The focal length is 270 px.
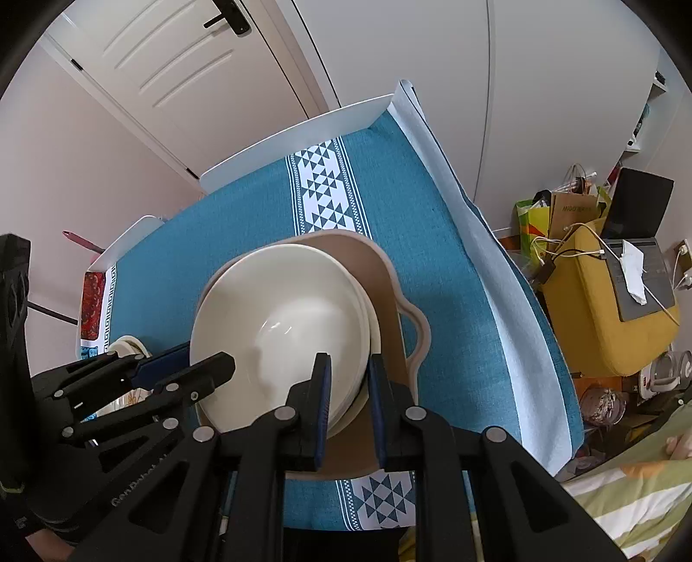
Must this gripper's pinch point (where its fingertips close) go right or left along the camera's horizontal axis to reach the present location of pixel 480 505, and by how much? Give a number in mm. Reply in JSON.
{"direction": "right", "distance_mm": 36}

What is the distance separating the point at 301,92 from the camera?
3.156ft

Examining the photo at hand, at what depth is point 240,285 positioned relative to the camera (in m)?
0.139

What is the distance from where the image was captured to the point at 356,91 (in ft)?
1.166

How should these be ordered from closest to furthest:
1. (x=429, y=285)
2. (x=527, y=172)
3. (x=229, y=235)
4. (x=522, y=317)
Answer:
(x=522, y=317)
(x=429, y=285)
(x=229, y=235)
(x=527, y=172)

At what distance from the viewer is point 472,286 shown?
0.176 meters

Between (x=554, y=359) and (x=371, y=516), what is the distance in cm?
16.5

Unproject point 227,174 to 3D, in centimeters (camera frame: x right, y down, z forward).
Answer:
(-15.2, -15.6, 29.2)

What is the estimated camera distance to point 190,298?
0.268 m

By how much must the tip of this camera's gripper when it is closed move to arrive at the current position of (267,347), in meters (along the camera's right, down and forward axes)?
(-0.048, -0.006, 0.024)

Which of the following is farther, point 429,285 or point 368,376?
point 429,285

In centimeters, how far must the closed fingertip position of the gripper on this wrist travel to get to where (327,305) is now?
3.7

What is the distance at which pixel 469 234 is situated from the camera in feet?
0.546

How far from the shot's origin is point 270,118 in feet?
3.521

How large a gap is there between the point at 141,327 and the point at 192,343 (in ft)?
0.848

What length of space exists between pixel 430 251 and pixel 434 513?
0.592 ft

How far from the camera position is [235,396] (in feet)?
0.441

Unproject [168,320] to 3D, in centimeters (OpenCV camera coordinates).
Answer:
(-21.5, 3.0, 27.2)

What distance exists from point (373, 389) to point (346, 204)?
188 millimetres

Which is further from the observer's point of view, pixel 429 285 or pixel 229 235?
pixel 229 235

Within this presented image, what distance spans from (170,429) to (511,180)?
826mm

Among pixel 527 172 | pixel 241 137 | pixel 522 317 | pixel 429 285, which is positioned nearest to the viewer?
pixel 522 317

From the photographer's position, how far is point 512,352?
0.486 feet

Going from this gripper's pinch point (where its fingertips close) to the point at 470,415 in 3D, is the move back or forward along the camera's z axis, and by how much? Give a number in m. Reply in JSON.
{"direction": "forward", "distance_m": 0.022}

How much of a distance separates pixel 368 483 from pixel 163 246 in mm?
391

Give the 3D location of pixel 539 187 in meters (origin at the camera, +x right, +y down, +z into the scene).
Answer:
(0.595, -0.334, 0.607)

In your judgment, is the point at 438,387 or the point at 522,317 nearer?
the point at 522,317
